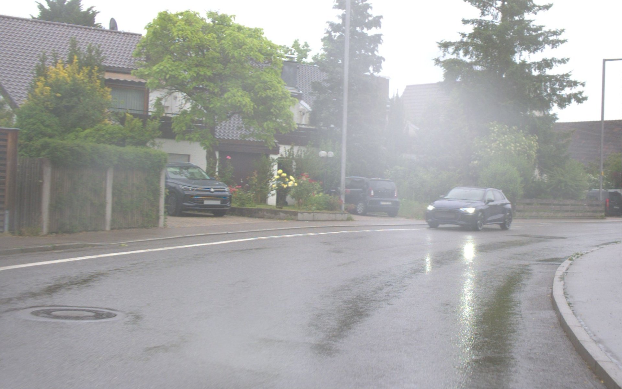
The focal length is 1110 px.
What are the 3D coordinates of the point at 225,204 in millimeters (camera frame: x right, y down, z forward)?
(-2544, 430, 33879)

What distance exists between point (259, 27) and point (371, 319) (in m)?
28.4

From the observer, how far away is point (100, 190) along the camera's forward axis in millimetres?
24557

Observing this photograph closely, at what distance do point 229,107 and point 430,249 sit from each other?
16013mm

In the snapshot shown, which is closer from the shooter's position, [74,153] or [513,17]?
[74,153]

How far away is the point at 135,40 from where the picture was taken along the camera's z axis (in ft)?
156

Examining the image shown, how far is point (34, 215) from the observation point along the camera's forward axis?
22.5 m

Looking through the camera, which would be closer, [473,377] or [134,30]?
[473,377]

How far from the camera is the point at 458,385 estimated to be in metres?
8.25

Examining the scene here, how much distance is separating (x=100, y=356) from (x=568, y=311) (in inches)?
236

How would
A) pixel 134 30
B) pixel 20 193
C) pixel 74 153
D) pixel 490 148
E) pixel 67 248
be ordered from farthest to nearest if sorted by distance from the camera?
1. pixel 490 148
2. pixel 134 30
3. pixel 74 153
4. pixel 20 193
5. pixel 67 248

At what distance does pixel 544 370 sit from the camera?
8942mm

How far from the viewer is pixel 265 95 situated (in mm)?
38162

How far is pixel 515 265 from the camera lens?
2114 centimetres

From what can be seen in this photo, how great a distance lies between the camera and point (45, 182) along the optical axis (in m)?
22.8

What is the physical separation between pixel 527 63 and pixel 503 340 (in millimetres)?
48439

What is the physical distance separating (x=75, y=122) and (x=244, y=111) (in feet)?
37.8

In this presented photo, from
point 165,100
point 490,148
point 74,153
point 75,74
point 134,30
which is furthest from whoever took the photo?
point 490,148

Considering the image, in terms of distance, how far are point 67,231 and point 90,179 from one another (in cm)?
148

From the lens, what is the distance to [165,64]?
126 ft

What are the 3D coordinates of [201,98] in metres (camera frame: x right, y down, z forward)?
(-3.80, -3.27, 39.48)

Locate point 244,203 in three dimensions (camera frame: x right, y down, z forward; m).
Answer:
(-2.08, 0.42, 35.95)

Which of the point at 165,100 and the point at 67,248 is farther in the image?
the point at 165,100
